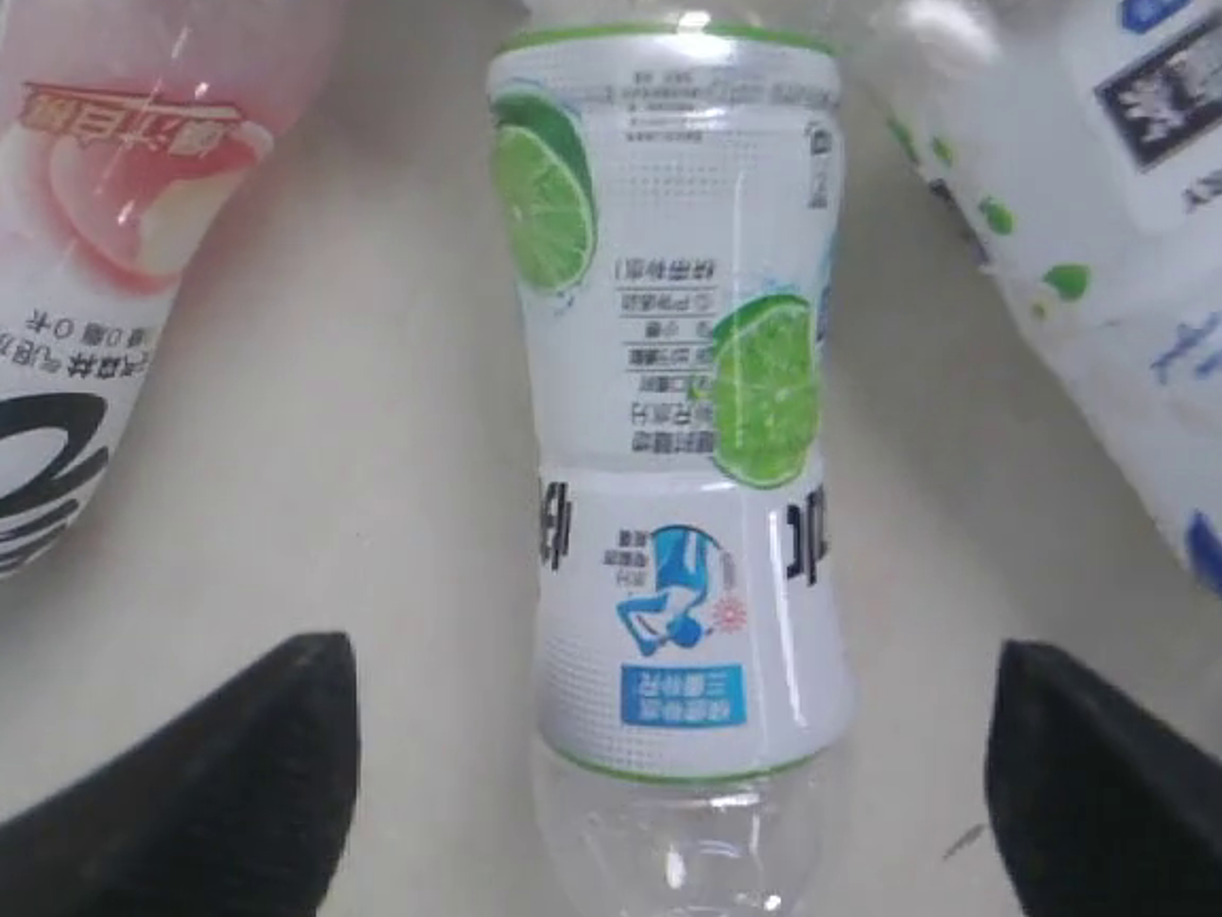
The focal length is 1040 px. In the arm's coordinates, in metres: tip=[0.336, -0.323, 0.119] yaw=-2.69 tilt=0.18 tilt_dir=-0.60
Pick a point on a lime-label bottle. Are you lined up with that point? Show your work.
Lime-label bottle: at (679, 506)
Spot straight below the gripper: (719, 531)
Offset right in the image ~ -0.008 m
Offset up in the image ~ 0.005 m
Image right, in the arm's axes = (cos(yaw), sin(yaw)) = (cos(-2.69), sin(-2.69)) = (-0.900, -0.436)
Image up, in the arm's axes = (-sin(yaw), cos(yaw)) = (0.436, -0.900)
Move = offset right * image right + offset up * image up = -0.008 * (-0.900, -0.436) + 0.005 * (0.436, -0.900) = (0.009, -0.001) m
Target = tip + move = (0.336, -0.323) + (0.009, -0.001) = (0.345, -0.324) m
Length of the move = sqrt(0.009**2 + (-0.001)**2) = 0.009 m
Lined up (within 0.02 m)? 0.009 < 0.02, so yes
